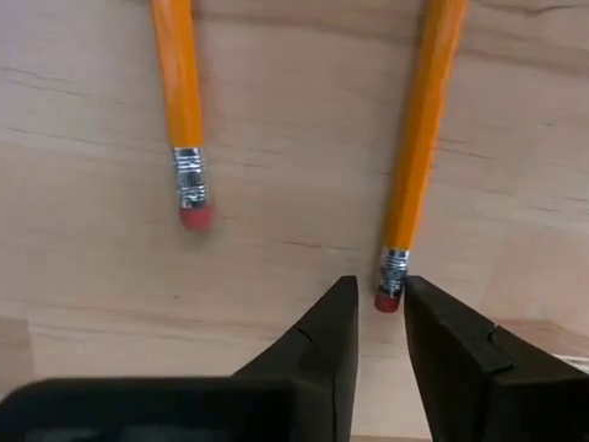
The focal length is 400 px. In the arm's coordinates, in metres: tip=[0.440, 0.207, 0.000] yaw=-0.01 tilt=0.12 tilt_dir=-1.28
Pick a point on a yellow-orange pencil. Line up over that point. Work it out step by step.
Yellow-orange pencil: at (446, 23)
Going straight down, the gripper lands at: (387, 289)
Error right in the image: about 0.008 m
Error up in the image: about 0.066 m
Image right, in the arm's axes = (cos(yaw), sin(yaw)) = (cos(-0.01), sin(-0.01)) = (1.000, -0.010)
Image up, in the arm's axes = (-sin(yaw), cos(yaw)) = (0.010, 1.000)
Move = error right * image right + error up * image up = 0.008 * (1.000, -0.010) + 0.066 * (0.010, 1.000) = (0.009, 0.066) m
Goal = tip + move = (0.440, 0.207) + (0.009, 0.066) = (0.449, 0.273) m
Length of the move = sqrt(0.009^2 + 0.066^2) = 0.067 m
Lined up before moving (within 0.02 m)? 0.067 >= 0.02, so no
